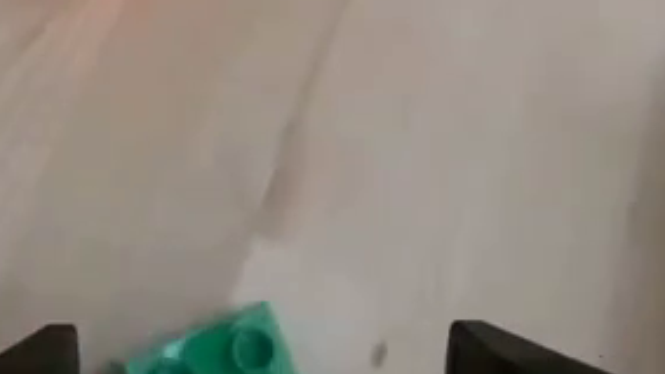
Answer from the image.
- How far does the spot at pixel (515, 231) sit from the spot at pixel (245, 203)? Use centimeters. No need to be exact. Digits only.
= 7
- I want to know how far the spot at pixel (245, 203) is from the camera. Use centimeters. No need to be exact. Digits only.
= 17
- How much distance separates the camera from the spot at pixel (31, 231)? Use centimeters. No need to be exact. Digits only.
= 15
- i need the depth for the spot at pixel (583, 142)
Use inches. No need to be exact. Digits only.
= 8
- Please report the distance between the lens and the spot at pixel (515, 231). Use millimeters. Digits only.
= 196
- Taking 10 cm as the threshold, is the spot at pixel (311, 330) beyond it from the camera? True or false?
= true
